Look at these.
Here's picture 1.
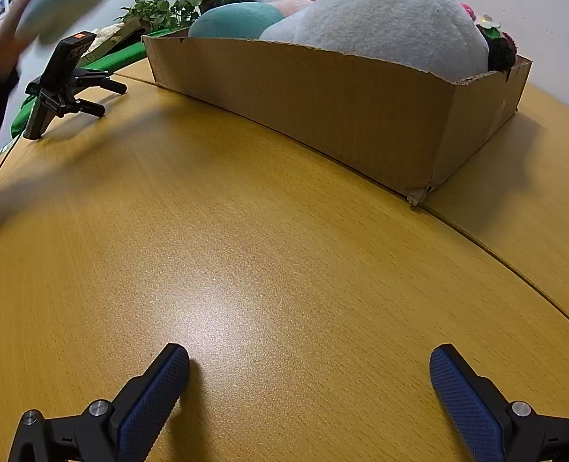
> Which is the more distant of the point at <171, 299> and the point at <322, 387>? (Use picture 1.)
That would be the point at <171, 299>.
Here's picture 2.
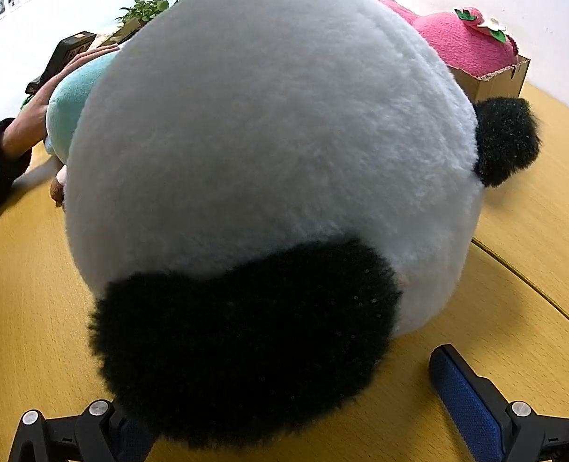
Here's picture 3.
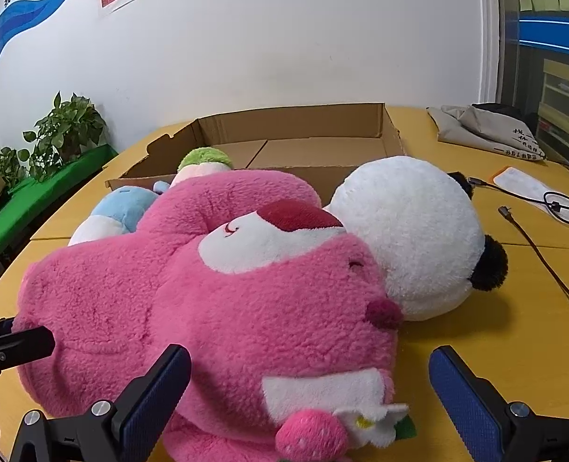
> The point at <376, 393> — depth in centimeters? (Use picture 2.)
Somewhere near 9.3 centimetres.
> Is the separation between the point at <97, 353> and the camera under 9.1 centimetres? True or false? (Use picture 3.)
false
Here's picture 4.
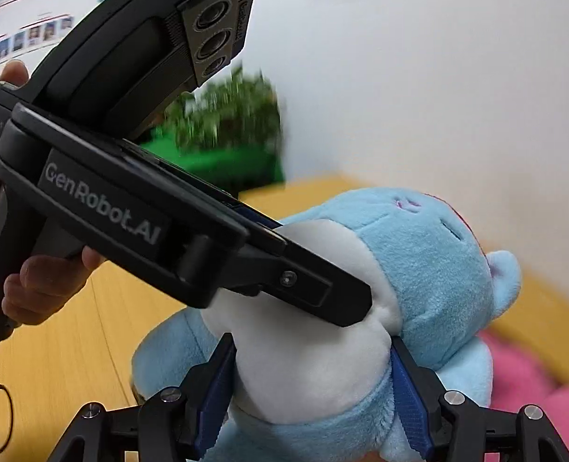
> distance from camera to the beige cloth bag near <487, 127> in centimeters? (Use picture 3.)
56.2 centimetres.
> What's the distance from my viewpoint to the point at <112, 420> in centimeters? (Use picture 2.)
6.1 centimetres from the camera.
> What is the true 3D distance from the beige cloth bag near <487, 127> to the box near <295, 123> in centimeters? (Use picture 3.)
48.8 centimetres or so.
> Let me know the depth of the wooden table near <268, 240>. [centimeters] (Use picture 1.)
The camera is 14.9 centimetres from the wooden table near <268, 240>.
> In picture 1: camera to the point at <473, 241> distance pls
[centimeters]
Looks like 14.0 centimetres.
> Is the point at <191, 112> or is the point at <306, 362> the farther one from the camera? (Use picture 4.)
The point at <191, 112>, by depth.
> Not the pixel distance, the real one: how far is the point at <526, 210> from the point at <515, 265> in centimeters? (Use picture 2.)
Looks like 6.3 centimetres.
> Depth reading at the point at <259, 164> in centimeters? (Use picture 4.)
I'd say 114.6 centimetres.
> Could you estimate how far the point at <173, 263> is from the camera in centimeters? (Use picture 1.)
The camera is 14.5 centimetres from the point at <173, 263>.
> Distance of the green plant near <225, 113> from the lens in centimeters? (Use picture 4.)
It's 96.9 centimetres away.
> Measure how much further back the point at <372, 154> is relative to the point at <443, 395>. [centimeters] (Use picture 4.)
76.5 centimetres, approximately.
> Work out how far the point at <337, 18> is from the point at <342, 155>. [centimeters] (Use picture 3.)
62.5 centimetres
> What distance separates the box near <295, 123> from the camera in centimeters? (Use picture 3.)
Looks like 62.2 centimetres.
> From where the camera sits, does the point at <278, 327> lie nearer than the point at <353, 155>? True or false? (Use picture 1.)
true
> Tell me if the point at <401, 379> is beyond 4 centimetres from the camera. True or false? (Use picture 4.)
true
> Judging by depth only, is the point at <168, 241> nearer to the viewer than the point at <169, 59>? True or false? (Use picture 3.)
true
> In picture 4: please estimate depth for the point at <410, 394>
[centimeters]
About 7.6 centimetres.
